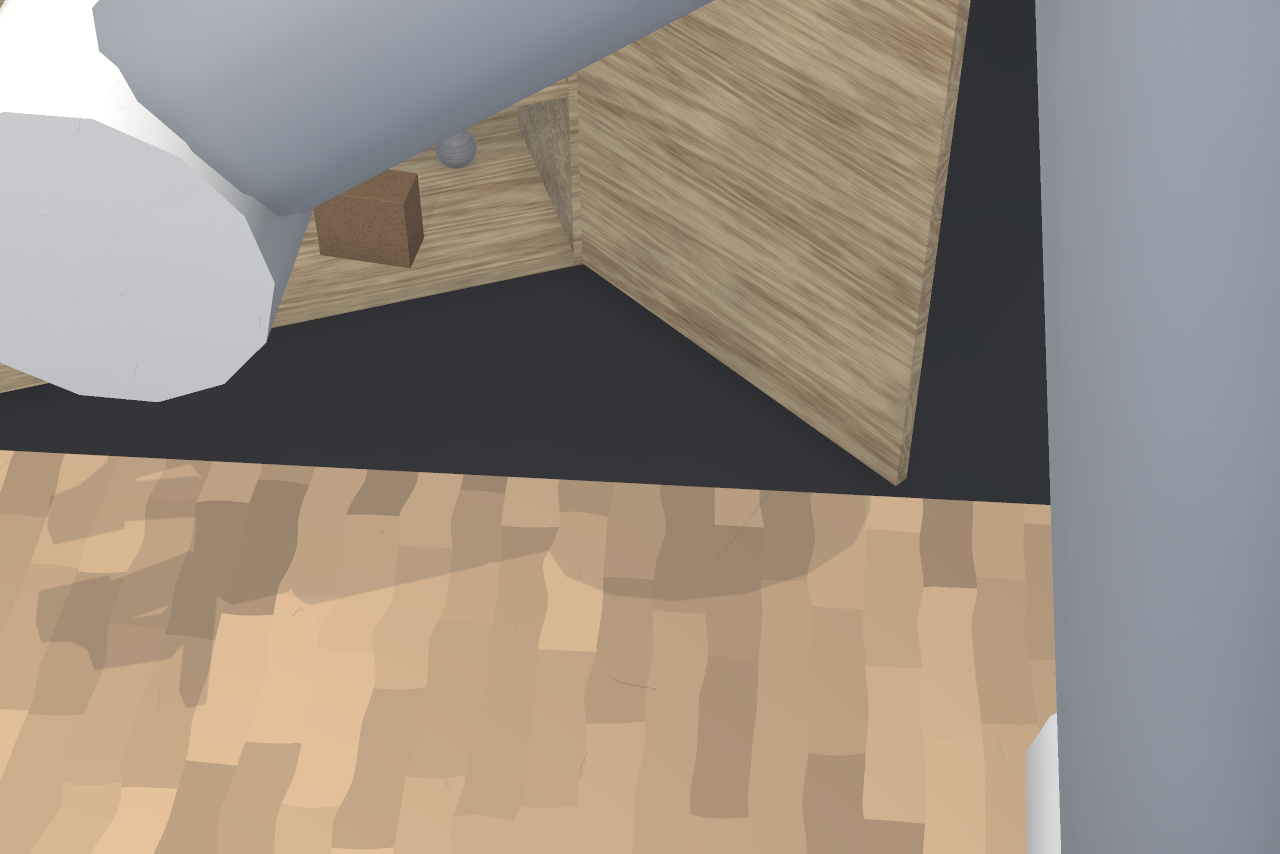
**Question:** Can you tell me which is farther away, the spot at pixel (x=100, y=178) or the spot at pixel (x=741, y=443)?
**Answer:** the spot at pixel (x=741, y=443)

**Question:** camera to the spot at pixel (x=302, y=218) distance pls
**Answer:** 49.9 cm

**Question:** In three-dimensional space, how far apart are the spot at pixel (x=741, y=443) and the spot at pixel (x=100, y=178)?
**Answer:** 141.3 cm

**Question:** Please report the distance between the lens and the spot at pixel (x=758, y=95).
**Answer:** 167.1 cm

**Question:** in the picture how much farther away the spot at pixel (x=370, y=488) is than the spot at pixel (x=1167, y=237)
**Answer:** 52.5 cm

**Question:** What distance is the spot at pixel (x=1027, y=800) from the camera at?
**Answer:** 61.2 cm

